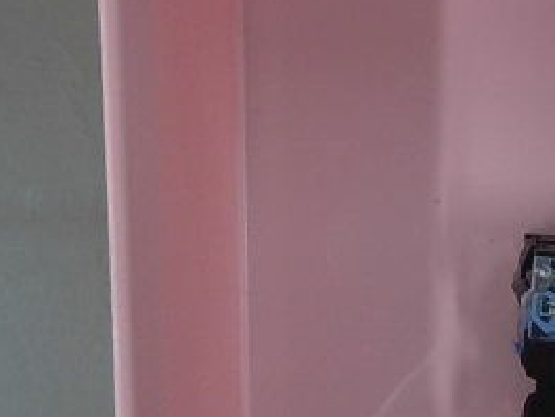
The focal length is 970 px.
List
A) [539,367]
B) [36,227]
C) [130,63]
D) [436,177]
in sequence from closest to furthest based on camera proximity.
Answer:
[130,63], [539,367], [436,177], [36,227]

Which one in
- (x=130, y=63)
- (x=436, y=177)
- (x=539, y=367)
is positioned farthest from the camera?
(x=436, y=177)

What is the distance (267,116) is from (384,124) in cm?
3.5

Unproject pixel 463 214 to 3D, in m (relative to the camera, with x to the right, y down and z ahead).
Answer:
(0.055, 0.002, 0.287)

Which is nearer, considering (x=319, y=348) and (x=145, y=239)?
(x=145, y=239)

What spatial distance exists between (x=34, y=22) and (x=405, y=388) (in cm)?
15.6

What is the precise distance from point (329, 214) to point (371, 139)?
26 millimetres

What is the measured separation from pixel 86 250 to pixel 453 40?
0.418 ft

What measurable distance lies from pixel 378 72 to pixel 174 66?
0.248 ft

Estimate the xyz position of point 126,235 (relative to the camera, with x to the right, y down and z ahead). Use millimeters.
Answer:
(-30, 5, 202)

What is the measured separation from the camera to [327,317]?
0.298 meters

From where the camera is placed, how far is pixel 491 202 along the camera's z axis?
0.285 meters

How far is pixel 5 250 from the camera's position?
0.310 meters

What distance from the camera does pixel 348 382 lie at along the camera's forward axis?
0.301 metres

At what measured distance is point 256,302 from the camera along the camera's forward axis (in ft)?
0.986

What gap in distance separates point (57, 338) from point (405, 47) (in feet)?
0.458

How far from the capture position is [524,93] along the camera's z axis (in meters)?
0.277

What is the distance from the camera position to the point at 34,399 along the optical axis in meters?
0.318

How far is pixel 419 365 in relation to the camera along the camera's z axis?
297 mm

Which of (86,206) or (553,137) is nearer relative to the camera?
(553,137)

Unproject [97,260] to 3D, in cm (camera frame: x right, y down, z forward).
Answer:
(-5.4, 1.6, 30.6)

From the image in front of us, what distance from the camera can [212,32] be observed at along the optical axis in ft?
0.856

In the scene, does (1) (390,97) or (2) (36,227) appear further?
(2) (36,227)
